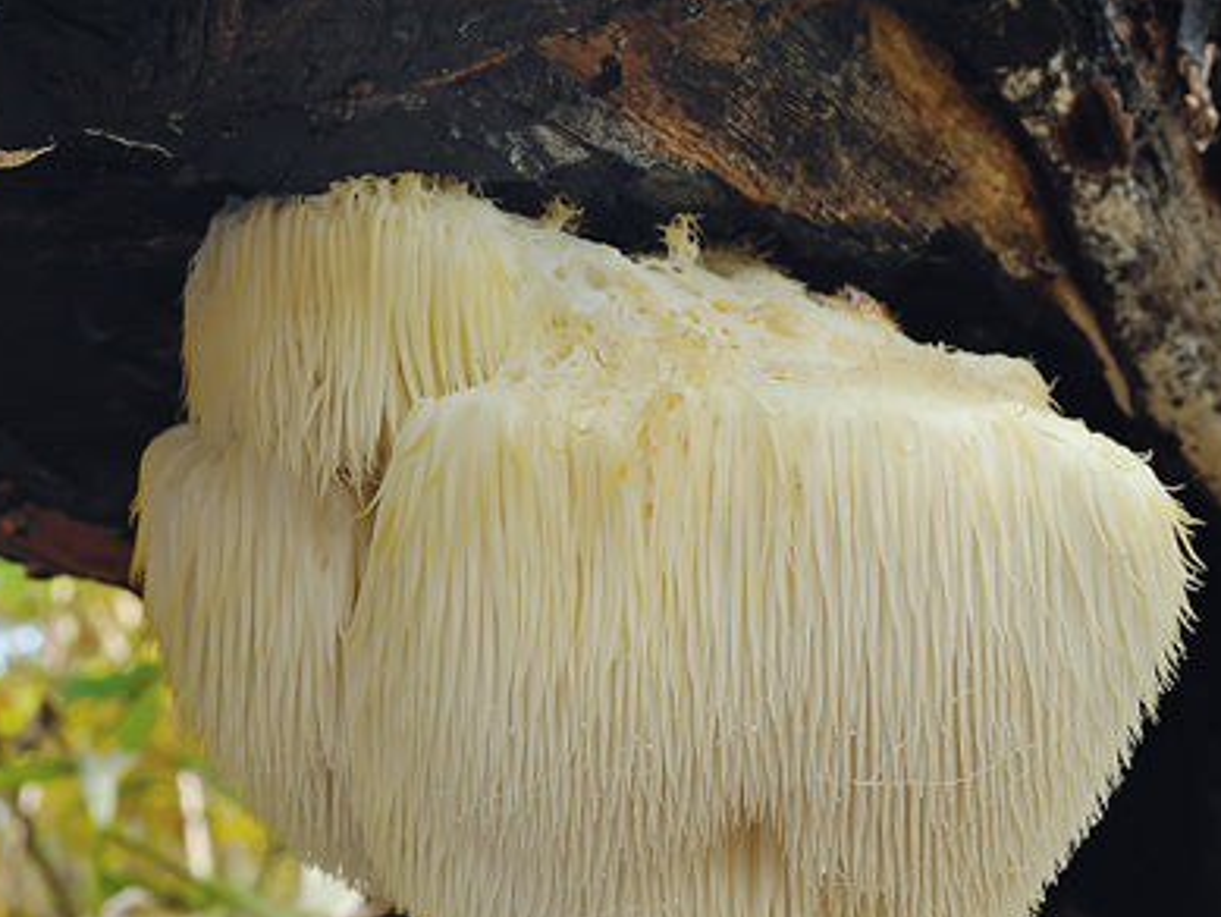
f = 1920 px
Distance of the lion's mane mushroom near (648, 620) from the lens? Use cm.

Maybe 37.4 centimetres.

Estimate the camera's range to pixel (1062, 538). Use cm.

37.7 centimetres.

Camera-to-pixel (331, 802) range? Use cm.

Maybe 42.5 centimetres.

